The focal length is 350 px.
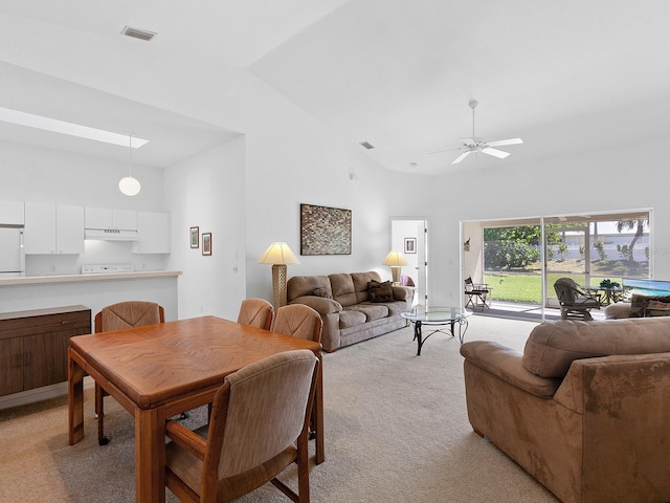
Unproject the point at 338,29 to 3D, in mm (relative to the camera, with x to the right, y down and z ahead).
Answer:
(40, -2440, 3908)

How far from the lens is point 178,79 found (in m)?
4.16

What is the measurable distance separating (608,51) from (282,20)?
351 cm

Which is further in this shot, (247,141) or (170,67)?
(247,141)

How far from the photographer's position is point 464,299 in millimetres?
7551

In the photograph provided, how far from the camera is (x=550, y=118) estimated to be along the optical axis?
5.30 meters

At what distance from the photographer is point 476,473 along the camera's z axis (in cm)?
212

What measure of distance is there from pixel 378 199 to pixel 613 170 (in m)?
4.03

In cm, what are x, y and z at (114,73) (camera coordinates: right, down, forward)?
(-227, -183, 366)

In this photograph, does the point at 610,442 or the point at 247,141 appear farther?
the point at 247,141

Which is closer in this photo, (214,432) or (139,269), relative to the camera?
(214,432)

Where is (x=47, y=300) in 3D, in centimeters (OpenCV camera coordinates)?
(-300, 51, 370)

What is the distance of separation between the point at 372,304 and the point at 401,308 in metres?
0.52

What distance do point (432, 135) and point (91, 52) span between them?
482 centimetres

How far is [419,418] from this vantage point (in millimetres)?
2834

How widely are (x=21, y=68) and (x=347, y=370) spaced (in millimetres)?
4247

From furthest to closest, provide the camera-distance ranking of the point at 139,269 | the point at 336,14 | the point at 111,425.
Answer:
the point at 139,269 → the point at 336,14 → the point at 111,425

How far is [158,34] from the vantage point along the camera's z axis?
144 inches

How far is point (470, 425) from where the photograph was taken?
8.84 ft

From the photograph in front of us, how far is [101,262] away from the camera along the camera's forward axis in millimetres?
6406

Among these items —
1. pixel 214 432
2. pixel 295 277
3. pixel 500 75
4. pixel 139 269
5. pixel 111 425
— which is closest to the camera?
pixel 214 432

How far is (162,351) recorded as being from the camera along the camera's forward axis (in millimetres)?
2031

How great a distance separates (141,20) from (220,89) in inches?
50.5
